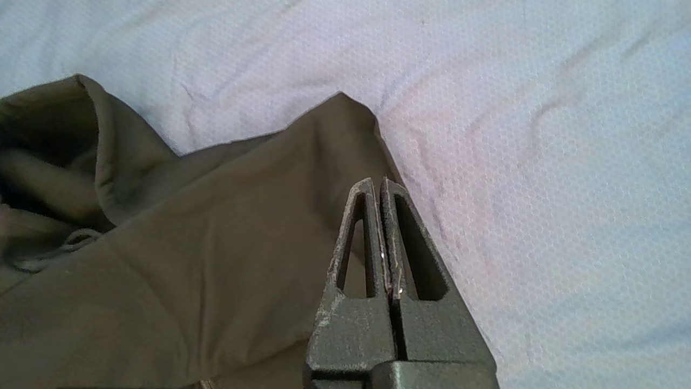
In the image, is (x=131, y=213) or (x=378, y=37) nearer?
(x=131, y=213)

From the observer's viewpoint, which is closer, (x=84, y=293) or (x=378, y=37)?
(x=84, y=293)

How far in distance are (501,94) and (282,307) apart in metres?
0.321

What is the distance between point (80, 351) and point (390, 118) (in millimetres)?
381

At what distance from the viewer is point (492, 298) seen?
342 millimetres

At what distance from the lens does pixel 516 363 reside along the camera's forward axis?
1.075 ft

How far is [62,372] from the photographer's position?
1.030 ft

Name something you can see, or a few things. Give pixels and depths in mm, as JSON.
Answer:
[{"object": "garment", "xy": [188, 243], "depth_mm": 325}]

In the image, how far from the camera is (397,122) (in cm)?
38.2

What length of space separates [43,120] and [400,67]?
1.306 ft

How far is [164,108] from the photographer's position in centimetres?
42.1

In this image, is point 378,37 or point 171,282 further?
point 378,37

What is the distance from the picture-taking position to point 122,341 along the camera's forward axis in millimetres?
322

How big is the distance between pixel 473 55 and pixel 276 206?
0.275m

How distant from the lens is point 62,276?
0.309 m

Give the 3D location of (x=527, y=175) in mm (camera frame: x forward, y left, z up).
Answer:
(359, -188, 23)

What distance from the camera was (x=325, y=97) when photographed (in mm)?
399

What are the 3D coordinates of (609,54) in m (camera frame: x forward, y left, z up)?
(0.372, -0.286, 0.156)
